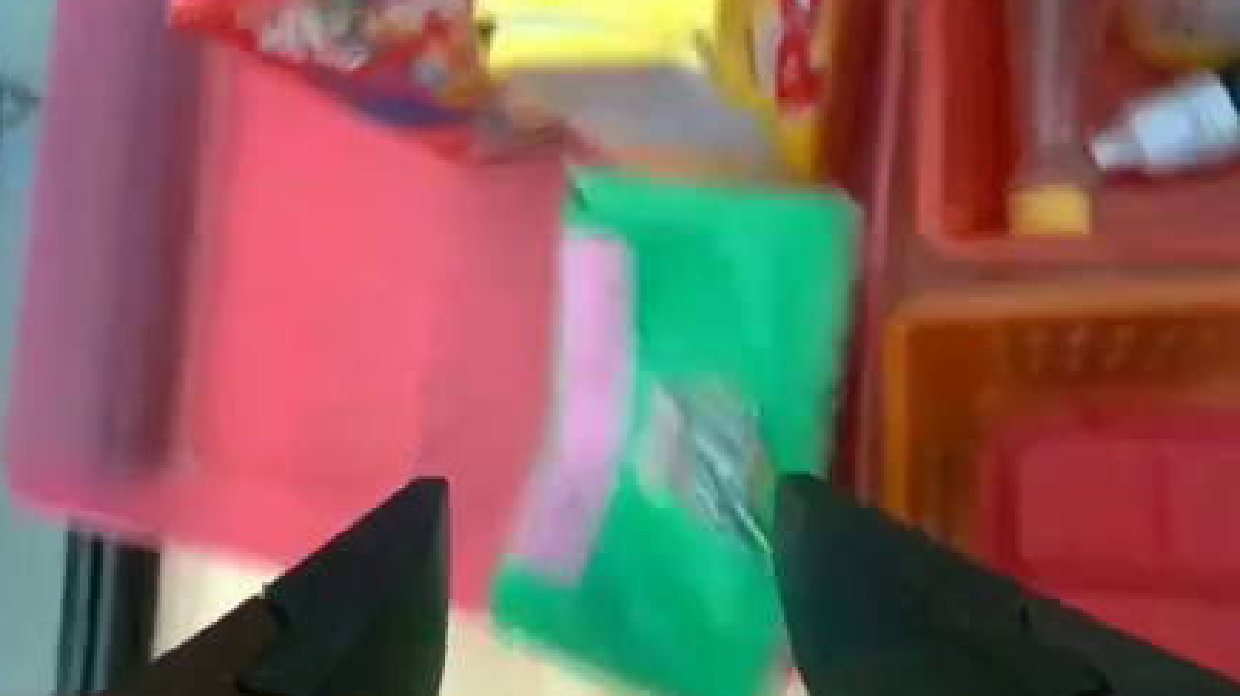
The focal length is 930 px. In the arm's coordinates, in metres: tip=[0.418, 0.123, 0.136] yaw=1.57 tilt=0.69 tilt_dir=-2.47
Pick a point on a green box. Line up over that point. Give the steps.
Green box: at (696, 466)
Spot straight below the gripper: (656, 507)
Offset right in the image ≈ 0.006 m
Offset up in the image ≈ 0.005 m
Image right, in the arm's axes = (cos(yaw), sin(yaw)) = (cos(1.57), sin(1.57)) = (0.001, 1.000)
Image up, in the arm's axes = (-sin(yaw), cos(yaw)) = (-1.000, 0.001)
Move = offset right * image right + offset up * image up = 0.006 * (0.001, 1.000) + 0.005 * (-1.000, 0.001) = (-0.005, 0.006) m
Goal = tip + move = (0.418, 0.123) + (-0.005, 0.006) = (0.413, 0.129) m
Distance to move = sqrt((-0.005)^2 + 0.006^2) = 0.008 m
Lined up before moving (within 0.02 m)? 0.008 < 0.02, so yes
